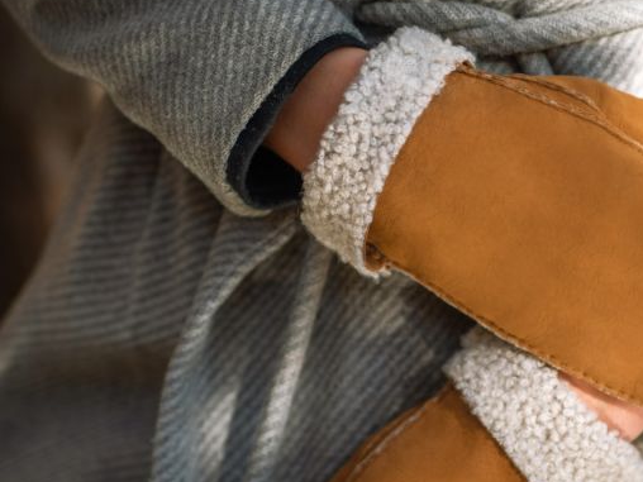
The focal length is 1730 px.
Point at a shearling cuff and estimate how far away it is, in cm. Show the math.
Pixel: (371, 137)
Endpoints: (320, 241), (424, 30)
Span in the image = sqrt((424 - 320)**2 + (241 - 30)**2) = 235 px
Real span ~ 10.7 cm
Depth = focal length * real span / span in the image = 1730 * 10.7 / 235 = 78.8 cm
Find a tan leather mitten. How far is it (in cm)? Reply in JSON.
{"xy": [576, 228], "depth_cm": 77.9}
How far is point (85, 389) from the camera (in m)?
1.008
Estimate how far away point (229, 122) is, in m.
0.828
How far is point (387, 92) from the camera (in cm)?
79.1
